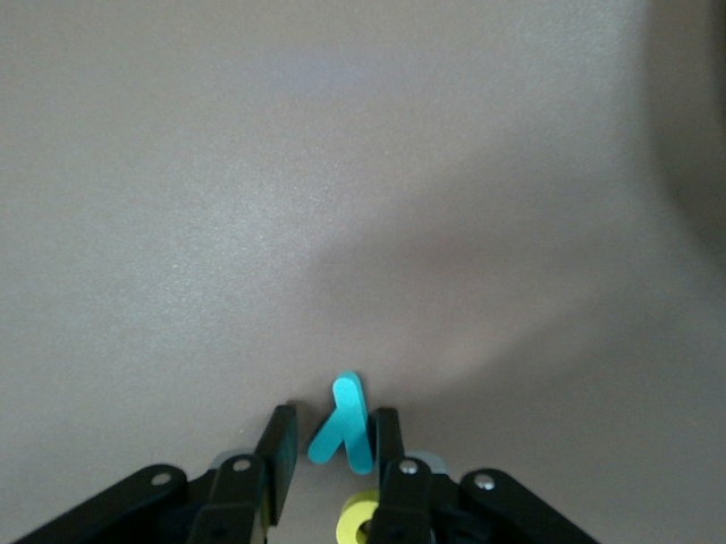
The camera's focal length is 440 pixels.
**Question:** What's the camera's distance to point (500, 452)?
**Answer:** About 15.5 cm

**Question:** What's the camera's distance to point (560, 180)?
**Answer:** About 14.6 cm

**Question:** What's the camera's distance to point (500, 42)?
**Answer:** About 14.5 cm

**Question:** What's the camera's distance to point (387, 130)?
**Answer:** About 15.0 cm

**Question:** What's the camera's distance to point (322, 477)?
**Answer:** About 16.1 cm

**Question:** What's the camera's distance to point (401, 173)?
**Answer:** About 15.1 cm

